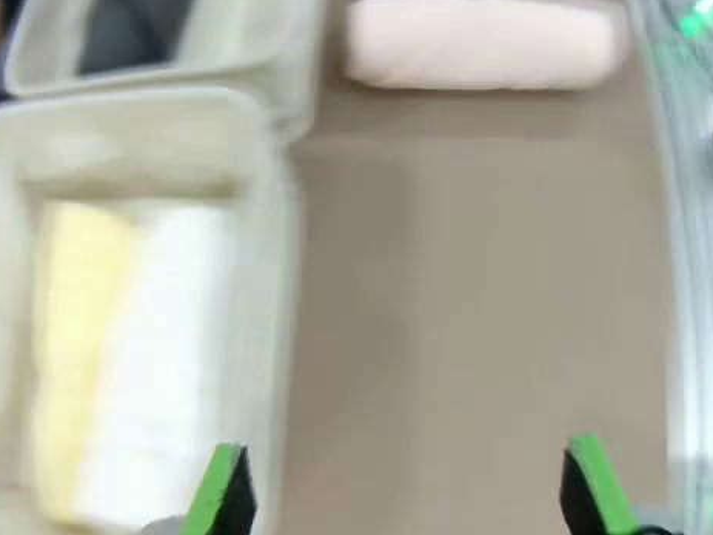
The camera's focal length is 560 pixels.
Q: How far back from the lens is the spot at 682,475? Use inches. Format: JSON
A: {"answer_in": 20.1}
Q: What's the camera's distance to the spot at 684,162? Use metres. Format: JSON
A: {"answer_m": 0.605}
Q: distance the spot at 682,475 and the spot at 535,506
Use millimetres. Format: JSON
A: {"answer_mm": 268}
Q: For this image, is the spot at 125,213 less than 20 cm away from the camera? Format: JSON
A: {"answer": false}
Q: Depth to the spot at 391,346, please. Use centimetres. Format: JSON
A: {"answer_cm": 40.8}
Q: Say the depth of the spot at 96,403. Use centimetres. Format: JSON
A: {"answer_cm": 36.2}
